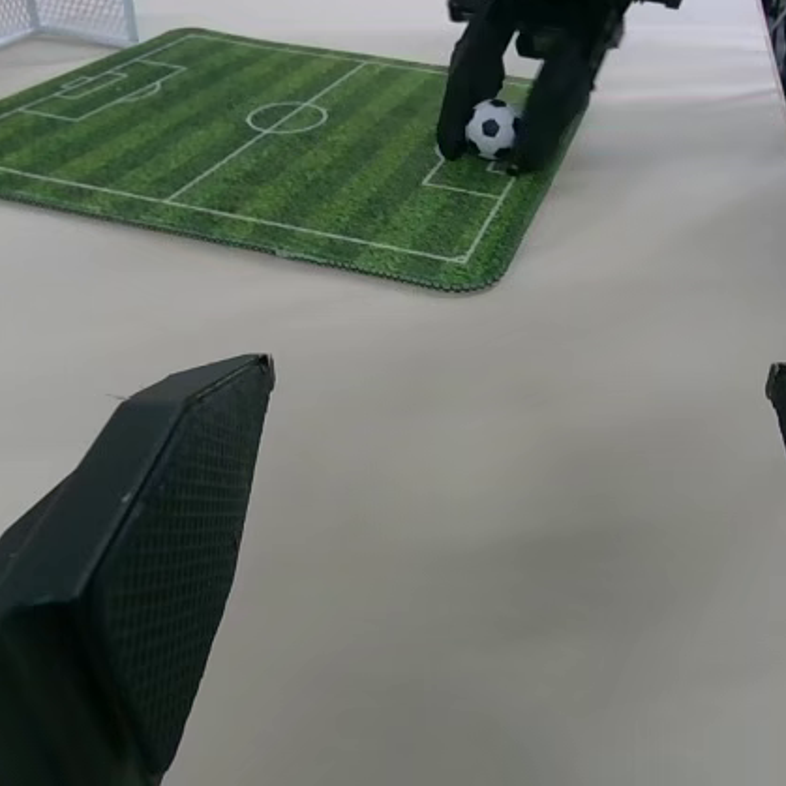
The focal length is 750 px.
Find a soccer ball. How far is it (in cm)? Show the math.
Position in the image: (492, 130)
Edges: (483, 156), (502, 101)
Size in pixels = √((502 - 483)² + (156 - 101)²) = 58 px
True size ≈ 2.2 cm
Depth = focal length · true size / size in pixels = 750 · 2.2 / 58 = 28.4 cm
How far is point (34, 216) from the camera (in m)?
0.235
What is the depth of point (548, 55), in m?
0.280
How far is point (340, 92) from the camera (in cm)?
33.3
